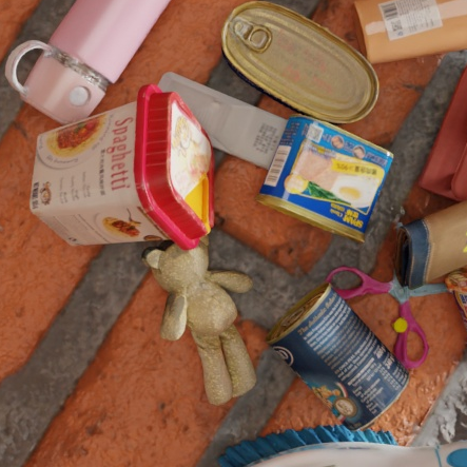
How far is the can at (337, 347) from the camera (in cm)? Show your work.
Edge pixels: (292, 306), (385, 410)
Real span across the line of sight ≈ 12.2 cm
Span in the image = sqrt((385 - 292)^2 + (410 - 306)^2) = 140 px
Focal length ≈ 970 px
Distance from the camera = focal length * real span / span in the image = 970 * 12.2 / 140 = 84.5 cm
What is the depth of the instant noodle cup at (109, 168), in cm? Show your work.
Edge pixels: (32, 167), (213, 167)
Real span across the line of sight ≈ 14.9 cm
Span in the image = 213 - 32 = 181 px
Distance from the camera = focal length * real span / span in the image = 970 * 14.9 / 181 = 79.9 cm
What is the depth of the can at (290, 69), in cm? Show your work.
Edge pixels: (226, 20), (375, 105)
Real span across the line of sight ≈ 15.2 cm
Span in the image = sqrt((375 - 226)^2 + (105 - 20)^2) = 172 px
Distance from the camera = focal length * real span / span in the image = 970 * 15.2 / 172 = 85.7 cm
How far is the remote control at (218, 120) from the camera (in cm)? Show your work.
Edge pixels: (158, 84), (281, 136)
Real span across the line of sight ≈ 11.9 cm
Span in the image = sqrt((281 - 158)^2 + (136 - 84)^2) = 134 px
Distance from the camera = focal length * real span / span in the image = 970 * 11.9 / 134 = 86.1 cm
